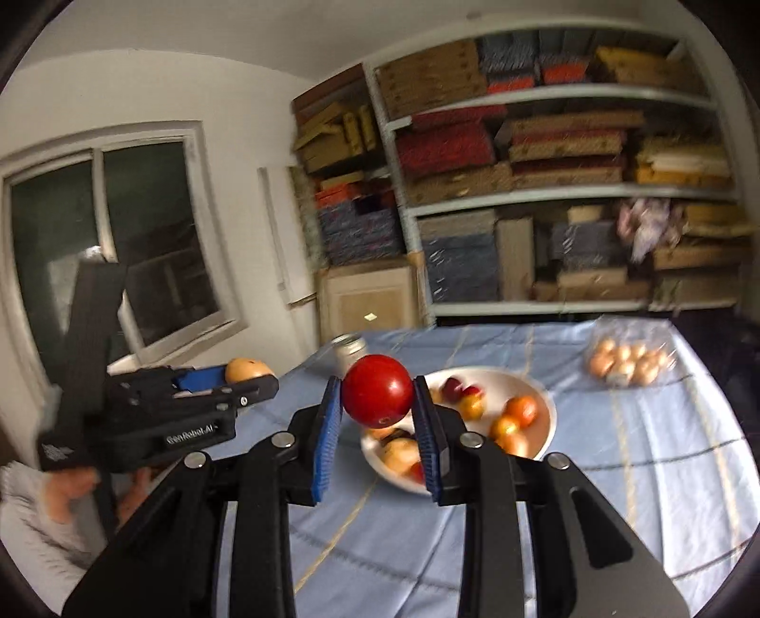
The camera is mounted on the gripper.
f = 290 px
- After rotating the photo 90 degrees clockwise, is the red apple at (x=378, y=391) higher or lower than the tan fruit at (x=247, y=370)?
= lower
- If this photo were printed mirror-reversed across a two-page spread, which page would the tan fruit at (x=247, y=370) be on, right or left?
= right
